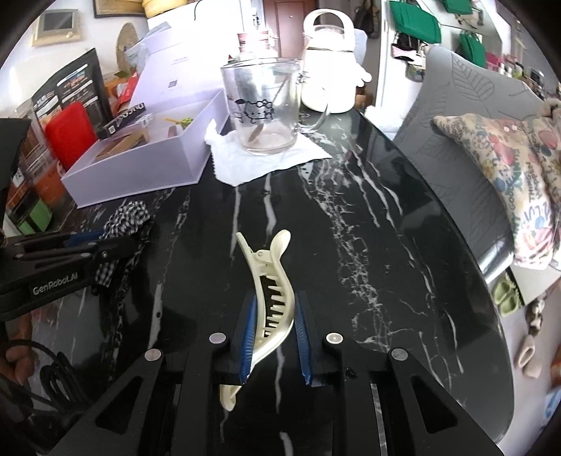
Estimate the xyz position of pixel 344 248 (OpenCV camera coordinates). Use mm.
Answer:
(50, 7, 152)

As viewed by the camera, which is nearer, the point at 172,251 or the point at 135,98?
the point at 172,251

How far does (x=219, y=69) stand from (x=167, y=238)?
0.349 m

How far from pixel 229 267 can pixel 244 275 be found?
0.044 feet

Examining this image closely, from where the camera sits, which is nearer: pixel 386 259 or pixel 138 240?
pixel 386 259

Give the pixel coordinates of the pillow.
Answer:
(519, 182)

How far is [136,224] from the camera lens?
0.550 ft

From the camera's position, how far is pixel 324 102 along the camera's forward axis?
29.8cm

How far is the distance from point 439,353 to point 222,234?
0.183m

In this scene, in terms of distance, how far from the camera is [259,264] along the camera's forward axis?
0.127 metres

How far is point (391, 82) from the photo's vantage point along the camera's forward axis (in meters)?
1.319

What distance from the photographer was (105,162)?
7.03 inches

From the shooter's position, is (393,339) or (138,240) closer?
(393,339)

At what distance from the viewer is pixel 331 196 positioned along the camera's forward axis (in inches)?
7.36

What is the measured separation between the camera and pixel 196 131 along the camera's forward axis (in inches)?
8.05

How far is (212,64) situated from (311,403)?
0.506 metres

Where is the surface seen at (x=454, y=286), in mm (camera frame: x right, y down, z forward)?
(138, 36, 122)

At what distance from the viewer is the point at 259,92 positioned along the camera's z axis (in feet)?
0.555
